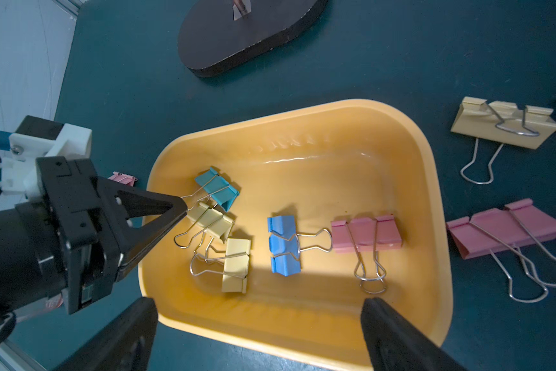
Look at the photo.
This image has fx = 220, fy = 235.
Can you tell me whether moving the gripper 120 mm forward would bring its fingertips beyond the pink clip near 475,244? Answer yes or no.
yes
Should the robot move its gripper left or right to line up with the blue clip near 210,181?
left
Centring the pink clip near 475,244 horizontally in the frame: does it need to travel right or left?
left
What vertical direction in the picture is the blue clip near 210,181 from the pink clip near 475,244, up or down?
up
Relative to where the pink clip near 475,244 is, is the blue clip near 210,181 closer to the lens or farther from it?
farther
